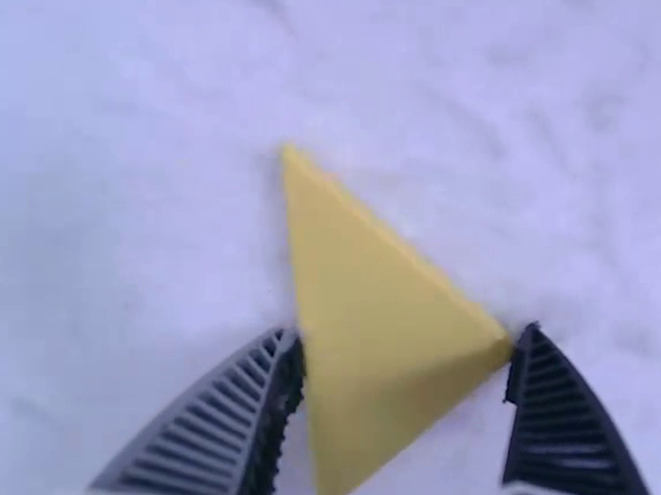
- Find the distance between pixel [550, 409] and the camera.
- It's 9.2 centimetres away.
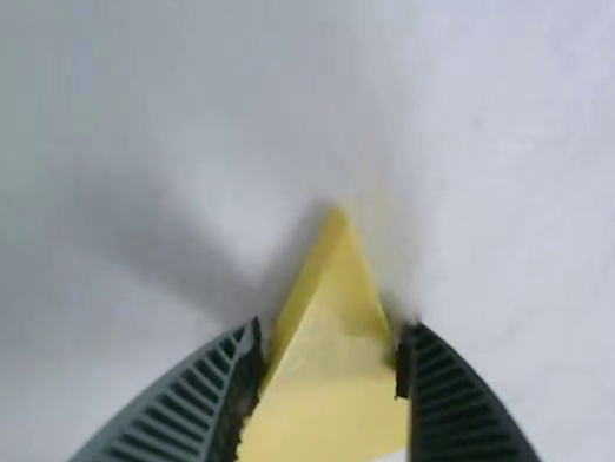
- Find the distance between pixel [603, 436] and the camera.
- It's 14.2 centimetres away.
